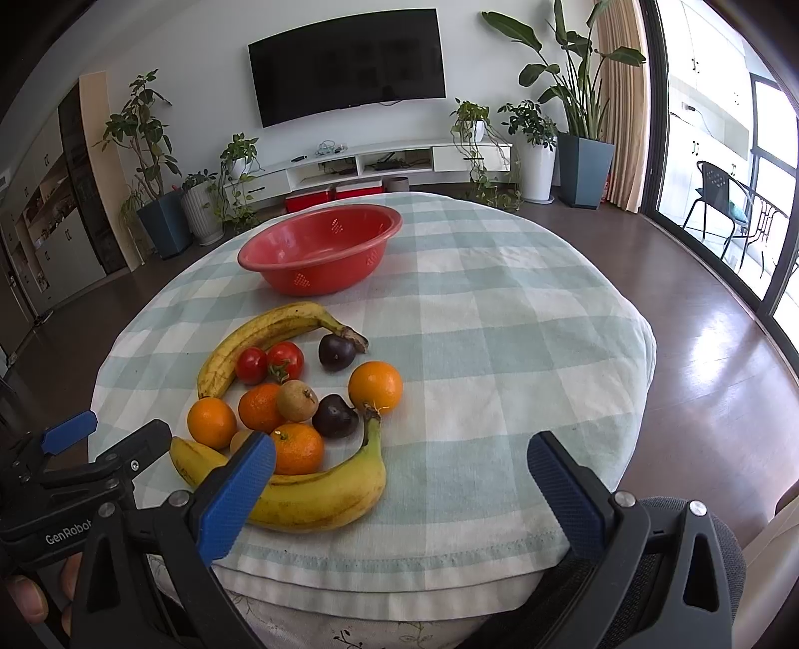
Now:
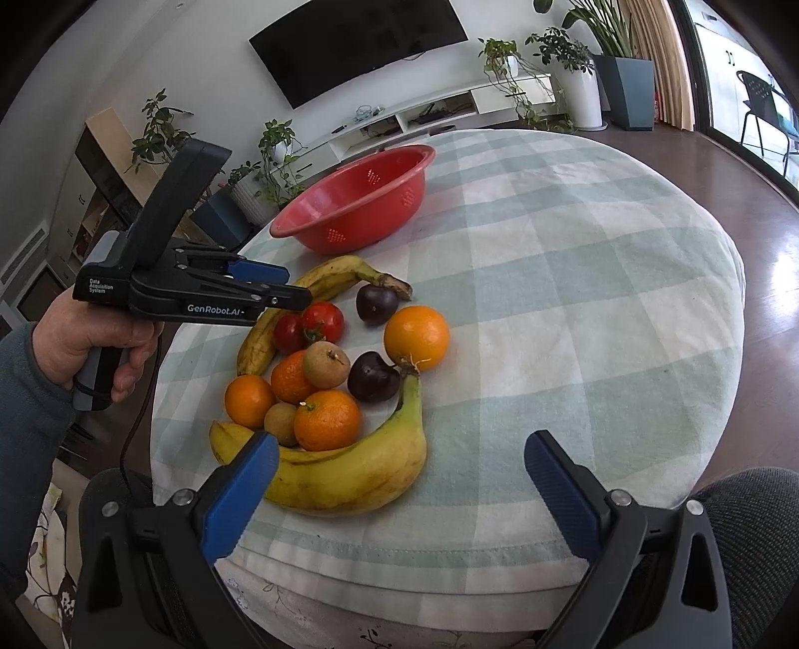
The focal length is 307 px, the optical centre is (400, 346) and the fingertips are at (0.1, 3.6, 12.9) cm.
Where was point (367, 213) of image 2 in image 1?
[334, 267]
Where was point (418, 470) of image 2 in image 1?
[379, 495]
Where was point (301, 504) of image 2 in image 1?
[280, 520]
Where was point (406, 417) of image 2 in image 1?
[372, 452]
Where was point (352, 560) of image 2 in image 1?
[322, 570]
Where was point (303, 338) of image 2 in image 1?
[267, 372]
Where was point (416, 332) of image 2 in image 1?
[379, 384]
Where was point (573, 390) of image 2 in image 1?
[500, 439]
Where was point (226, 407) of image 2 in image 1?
[189, 426]
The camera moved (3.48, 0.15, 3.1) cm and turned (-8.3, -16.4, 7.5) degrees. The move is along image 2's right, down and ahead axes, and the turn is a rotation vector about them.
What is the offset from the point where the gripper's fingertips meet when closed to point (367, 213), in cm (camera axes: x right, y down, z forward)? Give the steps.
Same point in image 1: (334, 267)
Lens distortion: small
Without the rotation = (334, 267) rotated by (8.3, 16.4, -7.5) degrees = (409, 224)
Disparity in x = 409 - 367 = 42 px
Pixels from centre = 409 - 400 = 9 px
Depth = (focal length * move right - pixels from centre * move ahead) / disparity = (307 * 3.48 - 9 * 3.1) / 42 = (1068.36 - 27.9) / 42 = 1040.46 / 42 = 24.8 cm
Right of the camera ~ -2.9 cm
Down from the camera ~ -11.6 cm
Offset = (right, down, depth) - fingertips = (-2.9, -11.6, 24.8) - (0.1, 3.6, 12.9) = (-3.0, -15.2, 11.9) cm
Would closing now pinch that exact spot? no
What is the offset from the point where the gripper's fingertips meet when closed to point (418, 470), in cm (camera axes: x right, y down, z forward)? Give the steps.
Same point in image 1: (379, 495)
Lens distortion: small
Without the rotation = (379, 495) rotated by (8.3, 16.4, -7.5) degrees = (483, 442)
Disparity in x = 483 - 418 = 65 px
Pixels from centre = 483 - 400 = 83 px
Depth = (focal length * move right - pixels from centre * move ahead) / disparity = (307 * 3.48 - 83 * 3.1) / 65 = (1068.36 - 257.3) / 65 = 811.06 / 65 = 12.5 cm
Right of the camera ~ 0.8 cm
Down from the camera ~ 5.4 cm
Offset = (right, down, depth) - fingertips = (0.8, 5.4, 12.5) - (0.1, 3.6, 12.9) = (0.7, 1.8, -0.4) cm
Would closing now pinch that exact spot? maybe
